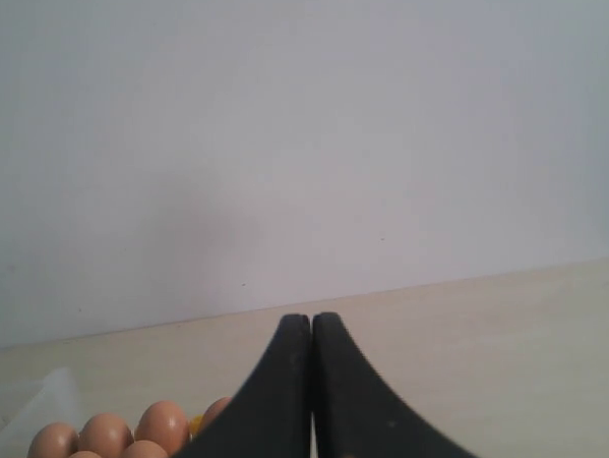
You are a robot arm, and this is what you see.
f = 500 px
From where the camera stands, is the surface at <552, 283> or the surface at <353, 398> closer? surface at <353, 398>
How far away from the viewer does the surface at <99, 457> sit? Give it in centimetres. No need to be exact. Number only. 39
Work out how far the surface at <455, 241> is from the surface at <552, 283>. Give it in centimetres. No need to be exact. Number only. 13
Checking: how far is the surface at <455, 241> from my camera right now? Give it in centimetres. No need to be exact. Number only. 71
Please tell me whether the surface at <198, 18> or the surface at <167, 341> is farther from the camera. surface at <167, 341>
